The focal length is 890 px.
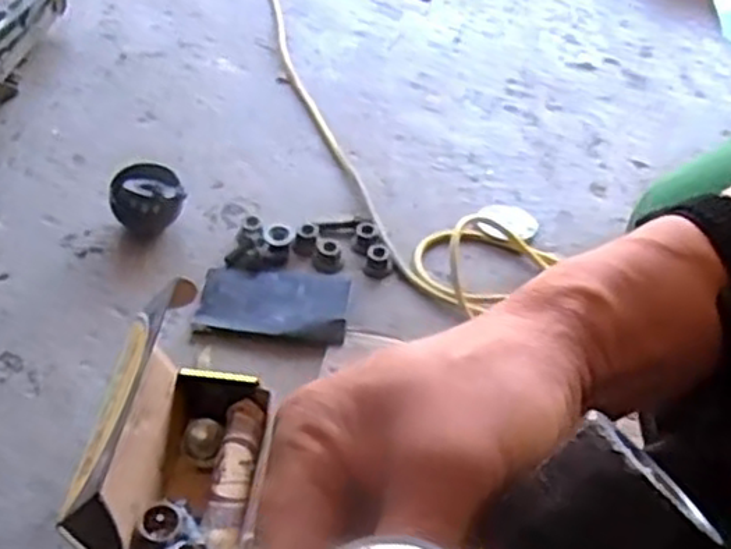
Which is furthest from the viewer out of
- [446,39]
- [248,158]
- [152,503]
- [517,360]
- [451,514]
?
[446,39]

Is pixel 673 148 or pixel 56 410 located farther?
pixel 673 148

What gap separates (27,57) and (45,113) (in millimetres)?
101

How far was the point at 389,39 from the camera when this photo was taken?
3.706 ft

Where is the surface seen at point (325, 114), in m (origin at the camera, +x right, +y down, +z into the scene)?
(-0.047, -0.184, 1.022)

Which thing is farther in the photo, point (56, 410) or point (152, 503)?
point (56, 410)

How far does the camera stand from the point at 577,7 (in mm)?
1218

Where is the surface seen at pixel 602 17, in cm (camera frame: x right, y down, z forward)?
(31.9, -34.7, 120.8)

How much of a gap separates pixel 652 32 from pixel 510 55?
21.3cm

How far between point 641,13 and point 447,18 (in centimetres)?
27.6

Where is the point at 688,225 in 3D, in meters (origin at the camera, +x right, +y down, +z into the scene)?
(0.109, -0.017, 0.304)

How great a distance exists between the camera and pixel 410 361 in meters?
0.256

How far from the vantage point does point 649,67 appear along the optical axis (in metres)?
1.144

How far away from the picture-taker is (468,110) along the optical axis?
3.443 ft

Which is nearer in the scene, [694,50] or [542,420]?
[542,420]

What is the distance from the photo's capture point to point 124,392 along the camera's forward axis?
56.2 cm

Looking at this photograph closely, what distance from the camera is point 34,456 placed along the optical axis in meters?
0.700

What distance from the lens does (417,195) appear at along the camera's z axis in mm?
937

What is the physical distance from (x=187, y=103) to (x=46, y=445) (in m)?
0.457

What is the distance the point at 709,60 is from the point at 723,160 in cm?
83.3

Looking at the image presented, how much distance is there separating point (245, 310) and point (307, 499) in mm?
570

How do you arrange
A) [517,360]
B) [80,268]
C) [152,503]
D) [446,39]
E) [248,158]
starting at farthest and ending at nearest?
[446,39] → [248,158] → [80,268] → [152,503] → [517,360]

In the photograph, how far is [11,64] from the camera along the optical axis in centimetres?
99.7
